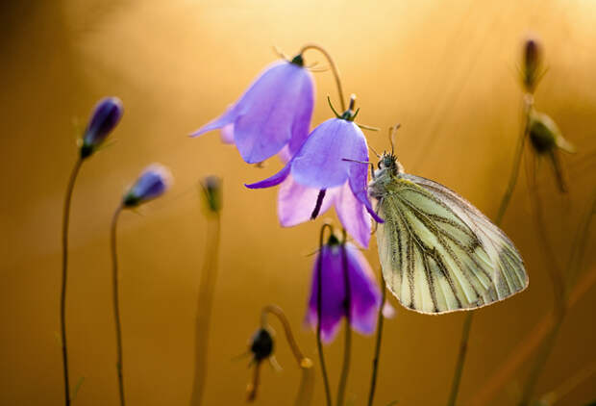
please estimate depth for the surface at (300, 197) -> 0.118 m.
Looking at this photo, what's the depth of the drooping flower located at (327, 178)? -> 0.103 m.
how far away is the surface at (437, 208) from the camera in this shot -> 0.118 m.
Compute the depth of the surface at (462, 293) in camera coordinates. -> 0.110 m.
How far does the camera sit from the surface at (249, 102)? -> 0.115 m.
